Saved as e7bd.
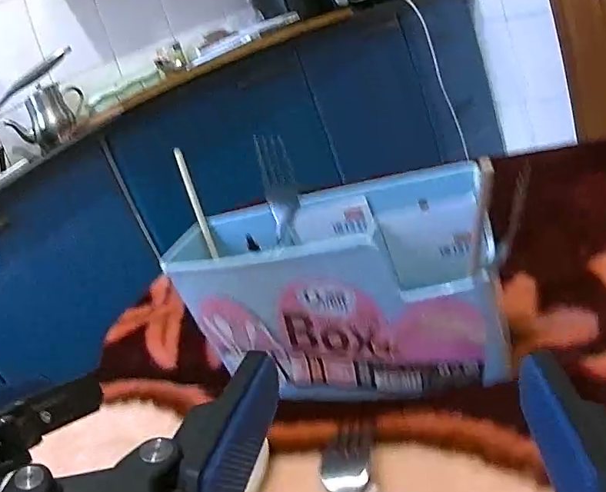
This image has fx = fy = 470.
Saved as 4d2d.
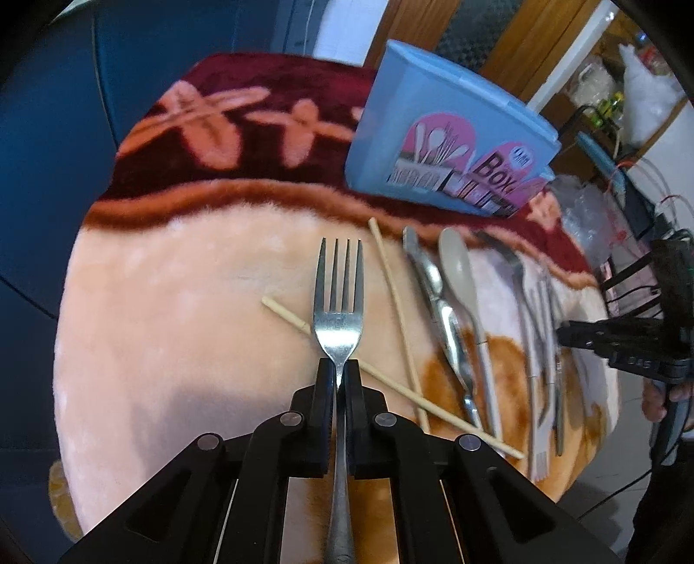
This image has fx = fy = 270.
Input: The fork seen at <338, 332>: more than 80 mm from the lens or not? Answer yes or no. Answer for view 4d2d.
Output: yes
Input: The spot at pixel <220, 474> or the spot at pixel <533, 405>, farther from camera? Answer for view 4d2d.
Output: the spot at pixel <533, 405>
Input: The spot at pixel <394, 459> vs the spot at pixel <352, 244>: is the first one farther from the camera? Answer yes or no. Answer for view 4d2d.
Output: no
